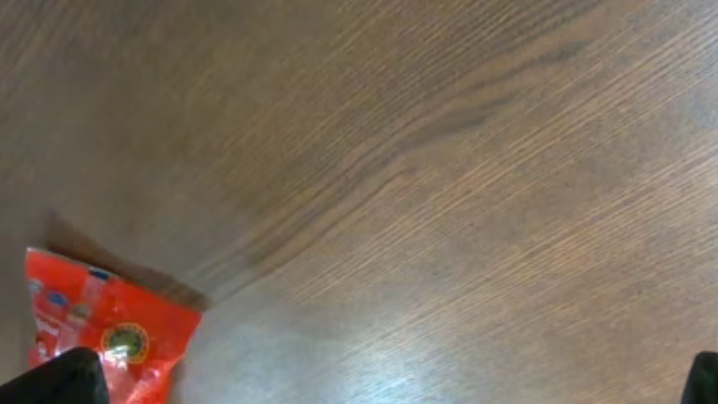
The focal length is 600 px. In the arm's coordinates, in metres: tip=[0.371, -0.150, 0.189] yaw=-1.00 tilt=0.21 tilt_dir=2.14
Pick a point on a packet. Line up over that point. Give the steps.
Packet: at (96, 313)
Going straight down, the gripper lands at: (487, 63)
Offset right in the picture ≈ -0.237 m
Offset up in the picture ≈ -0.176 m
Picture right, in the arm's axes = (cos(yaw), sin(yaw)) = (cos(-1.00), sin(-1.00)) = (0.540, -0.841)
Picture up, in the arm's axes = (-sin(yaw), cos(yaw)) = (0.841, 0.540)
Move = offset right * picture right + offset up * picture up = -0.237 * (0.540, -0.841) + (-0.176) * (0.841, 0.540) = (-0.276, 0.104) m
Target = tip + move = (0.371, -0.150) + (-0.276, 0.104) = (0.095, -0.046) m
Distance to move = sqrt((-0.276)^2 + 0.104^2) = 0.295 m
Lined up to begin with (within 0.02 m)? 0.295 >= 0.02, so no
